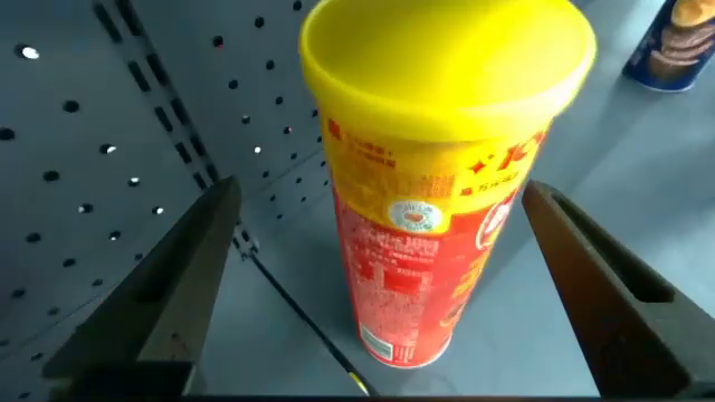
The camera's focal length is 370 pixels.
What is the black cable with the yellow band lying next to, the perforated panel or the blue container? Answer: the perforated panel
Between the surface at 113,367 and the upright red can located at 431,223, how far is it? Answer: Approximately 8.4 cm.
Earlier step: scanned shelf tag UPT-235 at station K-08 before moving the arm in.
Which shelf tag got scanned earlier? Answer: The shelf tag scanned earlier was UPT-235.
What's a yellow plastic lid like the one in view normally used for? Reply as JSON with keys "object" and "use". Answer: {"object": "yellow plastic lid", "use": "closing a container to keep its contents in and fresh"}
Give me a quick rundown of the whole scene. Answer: A red and yellow canister with a yellow lid stands on a grey surface between two dark gripper fingers. A grey panel full of holes is on the left, with a thin black cable near it. Part of a dark blue container shows in the top right corner.
